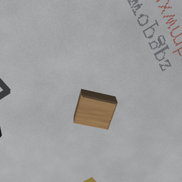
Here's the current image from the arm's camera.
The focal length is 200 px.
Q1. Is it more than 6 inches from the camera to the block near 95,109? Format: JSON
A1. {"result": false}

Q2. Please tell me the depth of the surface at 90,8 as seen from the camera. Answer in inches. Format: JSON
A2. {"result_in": 4.2}

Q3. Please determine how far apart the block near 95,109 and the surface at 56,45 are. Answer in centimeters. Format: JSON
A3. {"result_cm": 4.3}

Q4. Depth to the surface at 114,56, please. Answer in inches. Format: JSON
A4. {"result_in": 4.7}

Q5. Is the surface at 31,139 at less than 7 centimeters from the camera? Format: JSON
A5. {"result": false}

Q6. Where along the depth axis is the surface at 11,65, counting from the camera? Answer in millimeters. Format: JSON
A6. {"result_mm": 117}

